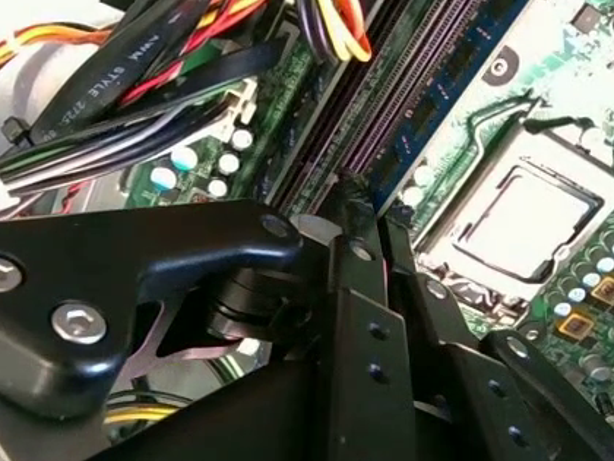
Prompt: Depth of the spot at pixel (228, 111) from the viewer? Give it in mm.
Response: Measured from the camera, the spot at pixel (228, 111) is 147 mm away.

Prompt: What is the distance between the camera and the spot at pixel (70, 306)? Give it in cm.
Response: Looking through the camera, the spot at pixel (70, 306) is about 7.2 cm away.

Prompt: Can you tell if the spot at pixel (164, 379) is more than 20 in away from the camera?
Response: No.

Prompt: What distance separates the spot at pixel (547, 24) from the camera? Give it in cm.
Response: The spot at pixel (547, 24) has a depth from the camera of 16.1 cm.

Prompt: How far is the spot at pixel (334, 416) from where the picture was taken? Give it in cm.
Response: From where the picture was taken, the spot at pixel (334, 416) is about 7.0 cm away.

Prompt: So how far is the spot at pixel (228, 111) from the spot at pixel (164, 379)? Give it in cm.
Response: The distance separating the spot at pixel (228, 111) and the spot at pixel (164, 379) is roughly 13.9 cm.

